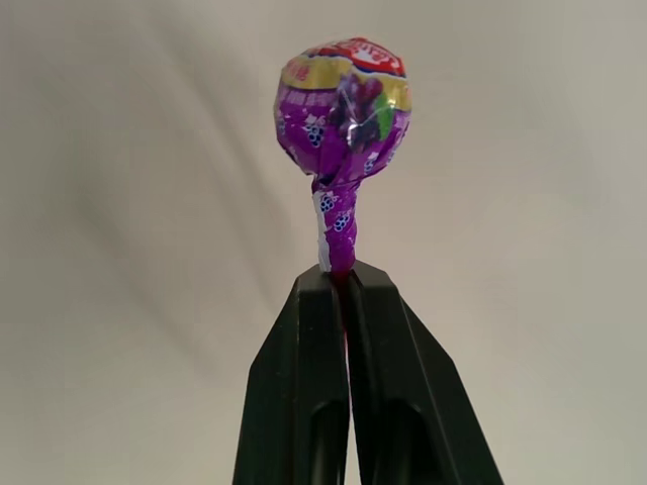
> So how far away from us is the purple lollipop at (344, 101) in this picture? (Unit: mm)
70 mm
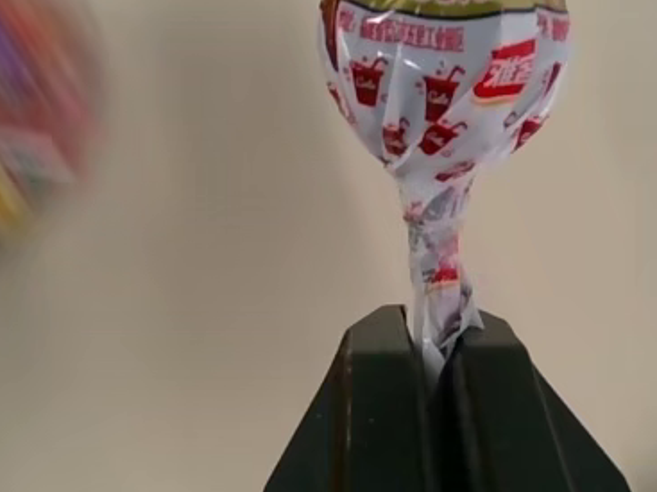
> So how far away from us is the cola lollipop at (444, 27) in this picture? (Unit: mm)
83 mm
